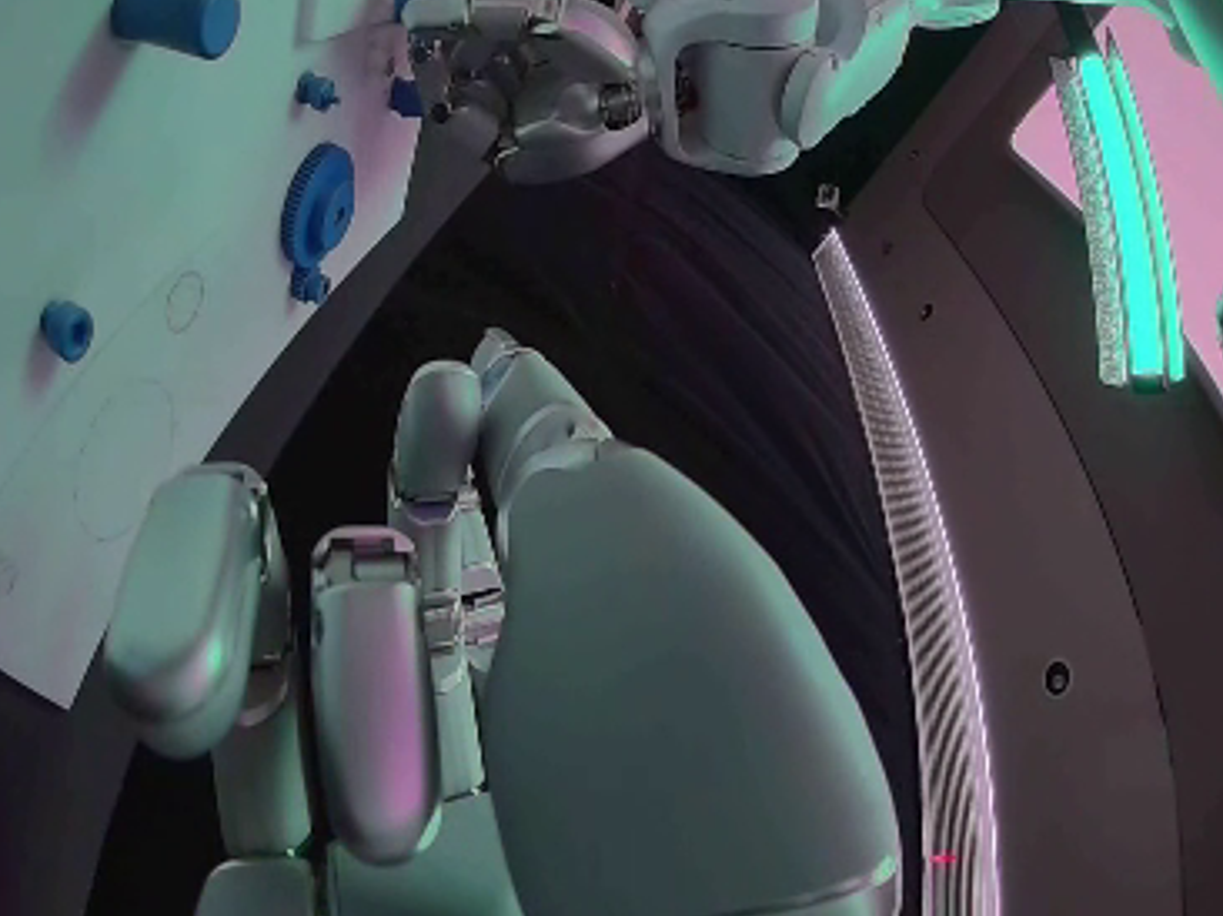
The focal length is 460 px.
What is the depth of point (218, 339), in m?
0.19
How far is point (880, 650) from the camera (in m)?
1.08
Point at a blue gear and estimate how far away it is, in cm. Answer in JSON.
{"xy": [319, 205], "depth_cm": 21.1}
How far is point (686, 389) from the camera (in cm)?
104.6
